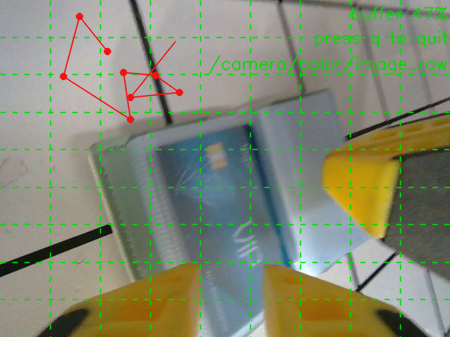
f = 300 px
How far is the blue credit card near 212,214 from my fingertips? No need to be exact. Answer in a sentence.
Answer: That's about 0.04 m.
